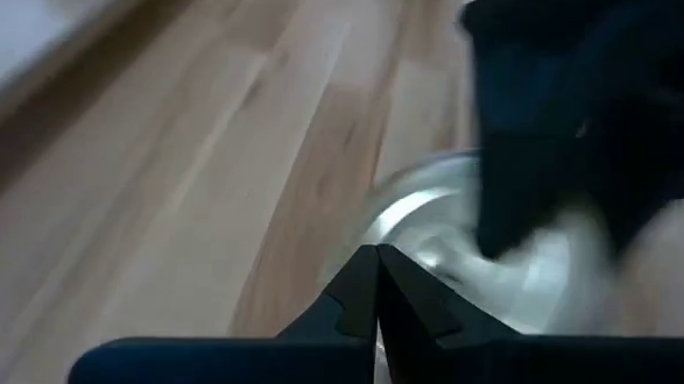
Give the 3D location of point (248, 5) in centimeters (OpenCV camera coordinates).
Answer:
(-7.1, -14.3, 29.0)

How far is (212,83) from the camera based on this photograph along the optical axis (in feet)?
0.759

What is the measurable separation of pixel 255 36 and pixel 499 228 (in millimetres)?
224

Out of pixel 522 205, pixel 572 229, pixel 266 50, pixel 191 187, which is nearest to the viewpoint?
pixel 522 205

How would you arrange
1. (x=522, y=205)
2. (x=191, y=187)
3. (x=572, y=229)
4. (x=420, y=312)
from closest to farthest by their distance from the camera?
1. (x=420, y=312)
2. (x=522, y=205)
3. (x=572, y=229)
4. (x=191, y=187)

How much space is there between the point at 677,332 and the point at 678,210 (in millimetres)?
85

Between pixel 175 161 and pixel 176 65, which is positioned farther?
pixel 176 65

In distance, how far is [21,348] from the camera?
5.27 inches

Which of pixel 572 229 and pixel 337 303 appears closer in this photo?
pixel 337 303

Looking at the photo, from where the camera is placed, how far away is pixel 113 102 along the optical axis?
21.0cm

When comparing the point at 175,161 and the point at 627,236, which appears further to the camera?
the point at 175,161

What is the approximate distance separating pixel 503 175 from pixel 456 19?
0.847ft

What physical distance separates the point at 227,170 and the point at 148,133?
0.049 m

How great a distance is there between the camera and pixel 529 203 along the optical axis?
0.344 ft

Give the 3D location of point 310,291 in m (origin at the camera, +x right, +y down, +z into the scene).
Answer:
(-0.014, 0.043, 0.162)

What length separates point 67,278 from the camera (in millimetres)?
150

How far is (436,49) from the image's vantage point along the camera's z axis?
29.0 centimetres

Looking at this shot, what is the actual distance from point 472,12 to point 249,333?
0.461 feet

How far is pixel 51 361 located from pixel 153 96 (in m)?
0.143

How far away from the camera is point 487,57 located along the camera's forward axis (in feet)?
0.399

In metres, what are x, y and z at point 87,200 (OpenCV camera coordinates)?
(-0.116, 0.004, 0.172)

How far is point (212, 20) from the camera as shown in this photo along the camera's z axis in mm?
271

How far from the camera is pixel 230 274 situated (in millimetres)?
161
